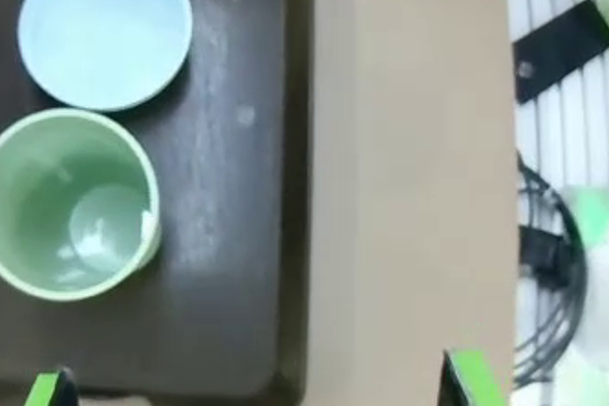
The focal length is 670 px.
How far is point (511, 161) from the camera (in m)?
0.47
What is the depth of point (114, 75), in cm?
41.7
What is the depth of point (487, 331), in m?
0.44
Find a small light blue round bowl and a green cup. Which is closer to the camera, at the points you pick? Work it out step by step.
Small light blue round bowl: at (105, 22), depth ≈ 42.5 cm
Green cup: at (55, 150), depth ≈ 34.1 cm
Compare the depths: 34.1 < 42.5
Answer: green cup
